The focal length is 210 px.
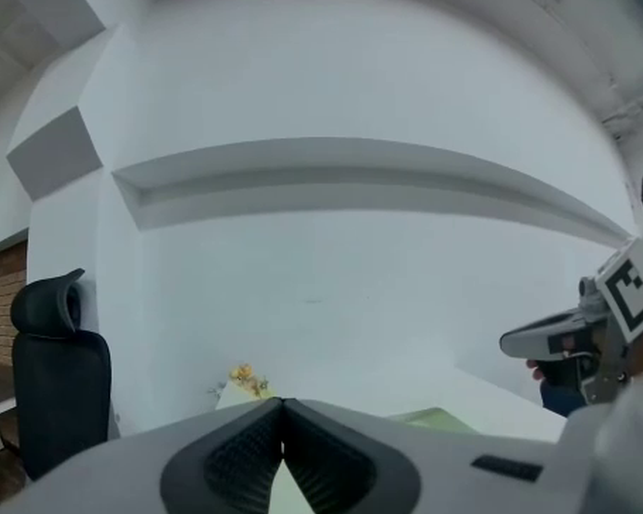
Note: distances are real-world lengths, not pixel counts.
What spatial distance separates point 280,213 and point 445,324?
676 mm

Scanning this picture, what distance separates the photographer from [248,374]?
481 millimetres

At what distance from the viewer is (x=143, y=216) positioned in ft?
1.89

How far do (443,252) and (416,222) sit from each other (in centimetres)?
14.3

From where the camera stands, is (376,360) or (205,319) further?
(376,360)

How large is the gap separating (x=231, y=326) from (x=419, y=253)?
0.66 meters

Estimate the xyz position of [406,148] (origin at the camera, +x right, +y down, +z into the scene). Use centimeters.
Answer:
(26.0, -32.7, 63.3)

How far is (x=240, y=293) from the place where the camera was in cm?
59.8

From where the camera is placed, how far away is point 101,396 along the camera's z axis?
20.2 cm

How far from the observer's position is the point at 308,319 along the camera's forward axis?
2.041ft

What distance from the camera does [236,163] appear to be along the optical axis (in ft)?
1.97

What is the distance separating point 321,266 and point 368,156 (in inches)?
14.65

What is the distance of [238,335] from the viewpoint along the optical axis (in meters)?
0.57

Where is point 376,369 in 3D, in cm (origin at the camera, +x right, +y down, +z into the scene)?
(19.1, 35.4, 63.6)

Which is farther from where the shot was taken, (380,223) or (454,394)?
(380,223)

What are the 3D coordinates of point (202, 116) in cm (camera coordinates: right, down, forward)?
(-30.9, -41.6, 50.9)

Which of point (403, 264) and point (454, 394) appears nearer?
point (454, 394)

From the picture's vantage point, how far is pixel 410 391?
552 millimetres

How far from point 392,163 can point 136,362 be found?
104.5cm

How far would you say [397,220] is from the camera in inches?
28.81

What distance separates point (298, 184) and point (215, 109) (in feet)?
1.10
